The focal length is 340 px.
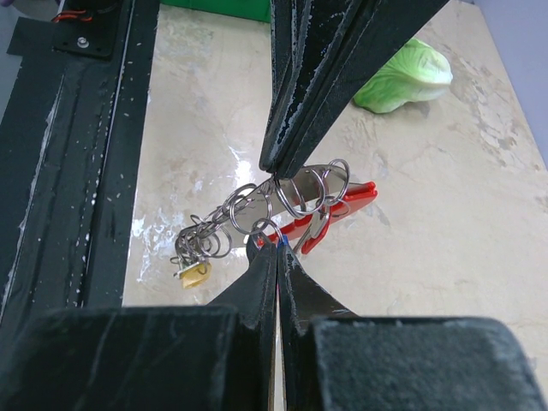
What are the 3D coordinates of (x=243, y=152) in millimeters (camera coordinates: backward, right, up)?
(-460, -51, 79)

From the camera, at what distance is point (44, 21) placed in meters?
0.449

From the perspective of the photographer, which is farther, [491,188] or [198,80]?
[491,188]

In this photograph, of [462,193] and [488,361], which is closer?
[488,361]

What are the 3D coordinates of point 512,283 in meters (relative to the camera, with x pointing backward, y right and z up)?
(-0.496, 0.345, -0.109)

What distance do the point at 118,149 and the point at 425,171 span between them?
0.449m

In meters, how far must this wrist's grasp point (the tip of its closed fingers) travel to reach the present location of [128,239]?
0.285

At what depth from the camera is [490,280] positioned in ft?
1.598

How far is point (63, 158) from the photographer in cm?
38.8

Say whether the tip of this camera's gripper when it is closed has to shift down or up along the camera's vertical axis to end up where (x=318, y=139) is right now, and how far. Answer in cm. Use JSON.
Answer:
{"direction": "up", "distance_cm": 4.2}

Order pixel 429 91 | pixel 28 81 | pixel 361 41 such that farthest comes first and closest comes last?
pixel 429 91
pixel 28 81
pixel 361 41

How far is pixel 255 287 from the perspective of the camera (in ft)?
0.307

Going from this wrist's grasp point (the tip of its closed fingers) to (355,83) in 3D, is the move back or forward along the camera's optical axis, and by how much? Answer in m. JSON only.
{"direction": "back", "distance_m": 0.048}

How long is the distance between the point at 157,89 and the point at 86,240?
228 millimetres

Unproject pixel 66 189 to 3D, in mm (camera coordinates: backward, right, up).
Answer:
(-375, -241, 24)

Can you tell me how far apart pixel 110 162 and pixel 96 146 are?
2.6 centimetres

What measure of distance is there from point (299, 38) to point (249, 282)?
0.072m

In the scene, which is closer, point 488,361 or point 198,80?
point 488,361

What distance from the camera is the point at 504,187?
1.880 feet

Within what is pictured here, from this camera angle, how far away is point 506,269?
50.3 cm

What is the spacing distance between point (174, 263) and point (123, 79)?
0.268 m

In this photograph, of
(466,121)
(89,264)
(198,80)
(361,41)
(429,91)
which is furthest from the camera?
(466,121)

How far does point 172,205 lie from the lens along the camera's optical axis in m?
0.406

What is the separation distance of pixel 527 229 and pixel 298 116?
59.5 cm

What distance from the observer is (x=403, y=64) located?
1.651 feet

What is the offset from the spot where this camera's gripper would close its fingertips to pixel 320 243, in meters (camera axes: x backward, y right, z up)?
(-0.288, 0.053, -0.025)

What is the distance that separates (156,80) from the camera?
0.468 meters
